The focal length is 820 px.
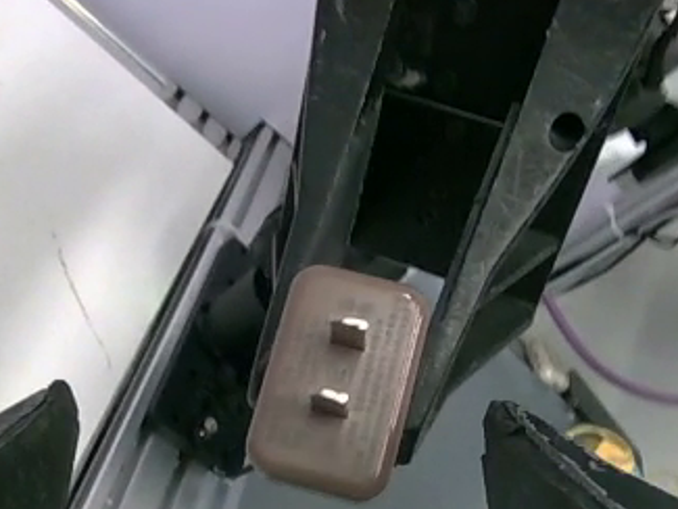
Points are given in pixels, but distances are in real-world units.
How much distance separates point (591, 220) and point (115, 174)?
44.6 cm

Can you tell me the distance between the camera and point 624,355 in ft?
3.279

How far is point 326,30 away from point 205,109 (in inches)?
24.32

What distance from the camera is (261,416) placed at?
14.5 centimetres

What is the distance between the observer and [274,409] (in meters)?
0.145

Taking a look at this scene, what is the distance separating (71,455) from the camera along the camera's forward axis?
0.466 ft

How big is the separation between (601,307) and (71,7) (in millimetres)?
661

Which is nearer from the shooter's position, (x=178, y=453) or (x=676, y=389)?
(x=178, y=453)

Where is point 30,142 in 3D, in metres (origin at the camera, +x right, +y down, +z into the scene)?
(-0.209, -0.075, 0.550)

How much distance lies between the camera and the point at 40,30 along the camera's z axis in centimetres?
63.0

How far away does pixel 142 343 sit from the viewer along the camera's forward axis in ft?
1.709

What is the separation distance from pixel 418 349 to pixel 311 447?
1.05 inches

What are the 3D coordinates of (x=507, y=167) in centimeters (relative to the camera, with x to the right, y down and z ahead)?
(3.6, -1.8, 17.9)

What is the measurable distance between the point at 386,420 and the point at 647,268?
87.0cm

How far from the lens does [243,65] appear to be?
761 mm

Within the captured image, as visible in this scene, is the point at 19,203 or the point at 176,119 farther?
the point at 176,119

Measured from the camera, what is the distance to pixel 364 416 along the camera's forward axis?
14.4 cm

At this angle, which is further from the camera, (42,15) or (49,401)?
(42,15)

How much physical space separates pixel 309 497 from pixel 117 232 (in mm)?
224

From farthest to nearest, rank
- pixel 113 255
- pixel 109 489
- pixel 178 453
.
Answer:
1. pixel 113 255
2. pixel 178 453
3. pixel 109 489

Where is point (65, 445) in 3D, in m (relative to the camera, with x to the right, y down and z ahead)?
(-0.048, 0.034, 0.141)

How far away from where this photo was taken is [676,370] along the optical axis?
3.295ft

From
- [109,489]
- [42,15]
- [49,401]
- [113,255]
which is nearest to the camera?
[49,401]
